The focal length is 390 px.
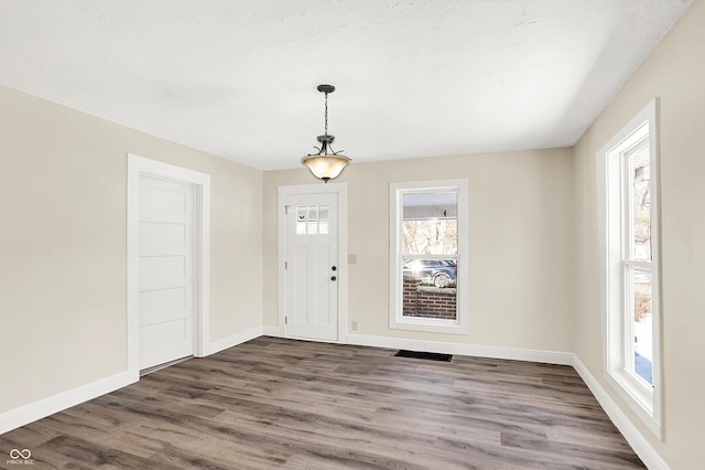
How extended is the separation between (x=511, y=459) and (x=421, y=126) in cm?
277

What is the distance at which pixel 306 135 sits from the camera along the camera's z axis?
3.96 metres

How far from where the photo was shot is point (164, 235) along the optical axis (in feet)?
14.0

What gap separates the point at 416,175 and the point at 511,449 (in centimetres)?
325

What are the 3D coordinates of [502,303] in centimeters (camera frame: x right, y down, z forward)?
(179, 82, 460)

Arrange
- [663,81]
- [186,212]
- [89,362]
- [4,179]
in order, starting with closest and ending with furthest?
[663,81], [4,179], [89,362], [186,212]

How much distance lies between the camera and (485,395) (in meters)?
3.46

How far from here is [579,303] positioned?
4.08m

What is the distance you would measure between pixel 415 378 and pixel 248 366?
1.83m

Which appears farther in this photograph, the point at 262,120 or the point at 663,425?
the point at 262,120

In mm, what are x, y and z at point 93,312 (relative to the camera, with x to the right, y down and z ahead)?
(-2258, 676, 3354)

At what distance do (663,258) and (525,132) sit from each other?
82.3 inches

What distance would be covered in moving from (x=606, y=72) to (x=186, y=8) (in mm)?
2534

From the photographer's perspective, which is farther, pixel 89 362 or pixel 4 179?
pixel 89 362

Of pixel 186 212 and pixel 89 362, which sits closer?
pixel 89 362

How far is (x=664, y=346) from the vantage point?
6.93 ft

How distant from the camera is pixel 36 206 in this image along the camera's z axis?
116 inches

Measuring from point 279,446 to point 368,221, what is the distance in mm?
3130

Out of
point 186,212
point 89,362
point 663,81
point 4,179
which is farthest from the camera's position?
point 186,212

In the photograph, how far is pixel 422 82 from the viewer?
2.69 metres

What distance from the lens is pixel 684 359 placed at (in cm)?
190

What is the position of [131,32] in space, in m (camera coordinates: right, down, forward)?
(-1.18, -1.08, 2.06)

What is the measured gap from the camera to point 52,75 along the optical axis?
2.59 m
